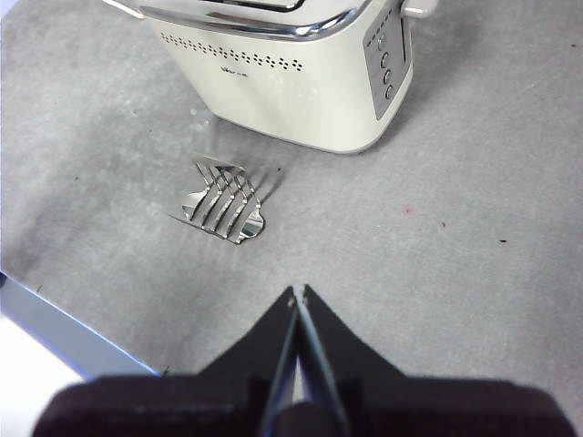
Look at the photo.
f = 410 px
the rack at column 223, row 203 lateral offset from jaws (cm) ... 9.1 left
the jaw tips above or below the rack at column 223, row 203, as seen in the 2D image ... below
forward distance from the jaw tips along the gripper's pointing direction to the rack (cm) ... 36.3
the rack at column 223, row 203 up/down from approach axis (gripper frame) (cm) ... 9.1 down
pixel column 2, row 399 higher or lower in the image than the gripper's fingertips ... lower
